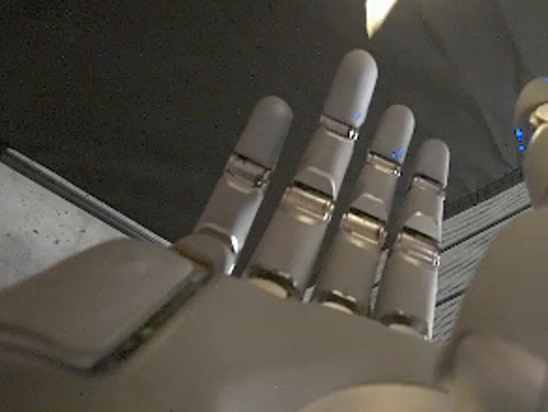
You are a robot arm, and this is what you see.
Input: In three-dimensional space, how far apart are the surface at 262,85 and the surface at 513,32? Reply in plain English.
Output: The straight-line distance between the surface at 262,85 and the surface at 513,32 is 14 inches.
Input: So which is further, the surface at 72,47 or the surface at 513,32? Reply in plain English.
Output: Measured from the camera, the farther of the surface at 72,47 and the surface at 513,32 is the surface at 72,47.
Input: Q: distance between the surface at 86,73 and the surface at 272,109? Reply in plain English.
Output: The actual distance between the surface at 86,73 and the surface at 272,109 is close to 22 inches.
Input: What distance is the surface at 262,85 from the camera at? Reply in plain English.
Output: The camera sees the surface at 262,85 at a depth of 24 inches.
Input: For the surface at 86,73 and the surface at 272,109, which is farther from the camera? Reply in plain English.
Output: Of the pair the surface at 86,73 and the surface at 272,109, the one farther out is the surface at 86,73.
